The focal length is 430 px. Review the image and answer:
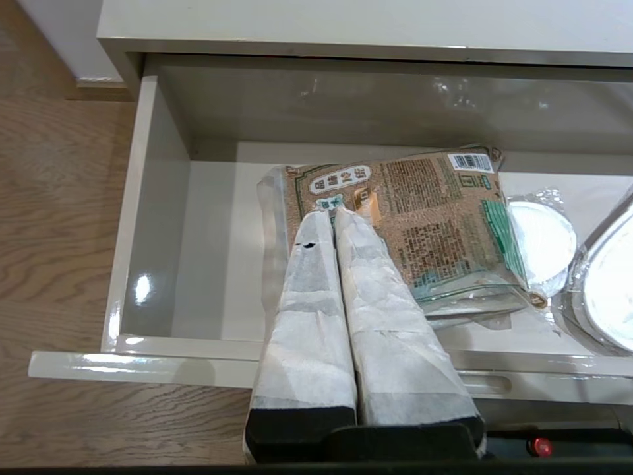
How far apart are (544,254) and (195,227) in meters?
0.422

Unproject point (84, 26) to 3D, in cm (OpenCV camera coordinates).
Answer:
(-46.7, -42.5, 84.3)

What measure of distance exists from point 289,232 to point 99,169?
689 mm

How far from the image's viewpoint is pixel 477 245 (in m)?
0.469

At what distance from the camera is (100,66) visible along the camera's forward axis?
0.950 meters

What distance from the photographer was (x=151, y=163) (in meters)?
0.421

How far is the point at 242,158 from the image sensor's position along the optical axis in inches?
22.80

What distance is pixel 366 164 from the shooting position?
536 millimetres

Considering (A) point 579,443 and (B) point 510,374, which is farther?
(A) point 579,443

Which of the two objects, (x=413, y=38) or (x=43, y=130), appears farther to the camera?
(x=43, y=130)

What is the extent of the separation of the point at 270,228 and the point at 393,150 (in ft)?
0.641

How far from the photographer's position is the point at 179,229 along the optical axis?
0.526 metres

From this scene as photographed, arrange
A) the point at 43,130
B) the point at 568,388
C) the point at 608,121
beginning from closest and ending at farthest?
the point at 568,388 → the point at 608,121 → the point at 43,130

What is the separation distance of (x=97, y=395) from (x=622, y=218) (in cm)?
94.9

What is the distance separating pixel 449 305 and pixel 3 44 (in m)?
1.295

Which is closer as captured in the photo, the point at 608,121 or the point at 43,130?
the point at 608,121

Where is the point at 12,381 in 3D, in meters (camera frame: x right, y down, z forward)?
(-0.640, 0.303, 0.862)

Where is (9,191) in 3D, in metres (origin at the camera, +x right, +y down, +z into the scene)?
(-0.723, -0.108, 0.973)

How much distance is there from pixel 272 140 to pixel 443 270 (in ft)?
0.912

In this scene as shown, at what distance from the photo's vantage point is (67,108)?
1.039 metres

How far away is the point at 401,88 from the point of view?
45.0 cm

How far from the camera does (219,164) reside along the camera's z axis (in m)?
0.575

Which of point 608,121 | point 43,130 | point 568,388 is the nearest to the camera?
point 568,388
